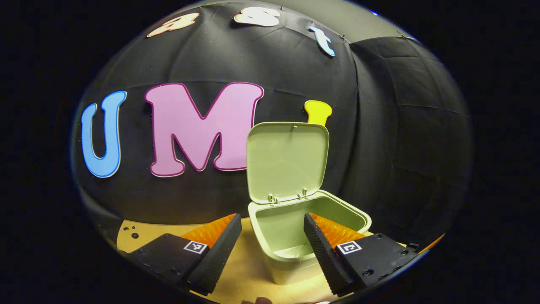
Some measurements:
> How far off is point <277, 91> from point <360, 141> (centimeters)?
Around 58.4 cm
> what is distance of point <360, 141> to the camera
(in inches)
Around 25.9 in
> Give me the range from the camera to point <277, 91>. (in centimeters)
Around 41.2 cm
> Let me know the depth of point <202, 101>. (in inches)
Around 12.3 in
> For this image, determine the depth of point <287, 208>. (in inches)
Around 12.6 in
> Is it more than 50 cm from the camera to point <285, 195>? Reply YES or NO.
NO
